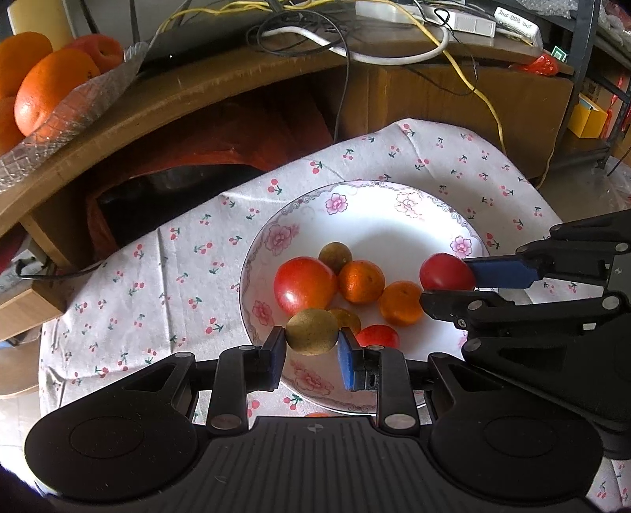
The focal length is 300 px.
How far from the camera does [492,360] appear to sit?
0.079 metres

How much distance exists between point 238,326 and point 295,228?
0.090 metres

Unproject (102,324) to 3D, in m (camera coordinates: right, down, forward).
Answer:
(-0.205, 0.056, 0.228)

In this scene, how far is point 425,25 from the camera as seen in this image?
0.291m

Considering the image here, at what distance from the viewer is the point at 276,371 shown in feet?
0.373

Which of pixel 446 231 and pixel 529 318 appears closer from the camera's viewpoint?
pixel 529 318

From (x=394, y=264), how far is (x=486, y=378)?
159 mm

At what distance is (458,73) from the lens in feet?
0.818

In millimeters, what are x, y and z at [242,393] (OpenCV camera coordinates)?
(-20, 35, 74)

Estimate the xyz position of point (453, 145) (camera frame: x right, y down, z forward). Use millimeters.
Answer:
(157, -138, 287)

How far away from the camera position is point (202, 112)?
1.034 ft

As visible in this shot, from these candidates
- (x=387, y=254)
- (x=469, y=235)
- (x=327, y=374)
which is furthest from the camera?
(x=387, y=254)

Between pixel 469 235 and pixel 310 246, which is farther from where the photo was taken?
pixel 310 246

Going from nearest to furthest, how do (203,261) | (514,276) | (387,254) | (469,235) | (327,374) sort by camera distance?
(514,276), (327,374), (469,235), (387,254), (203,261)

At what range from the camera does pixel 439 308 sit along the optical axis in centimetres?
14.4

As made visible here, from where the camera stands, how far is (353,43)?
21.7 centimetres

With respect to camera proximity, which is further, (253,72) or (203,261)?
(203,261)

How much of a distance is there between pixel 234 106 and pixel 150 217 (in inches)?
6.79

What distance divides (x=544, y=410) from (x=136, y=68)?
1.119ft

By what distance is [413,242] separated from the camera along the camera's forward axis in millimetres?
234

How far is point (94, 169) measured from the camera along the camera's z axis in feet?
0.943

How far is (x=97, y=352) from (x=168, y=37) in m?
0.372

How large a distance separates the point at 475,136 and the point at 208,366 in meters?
0.361
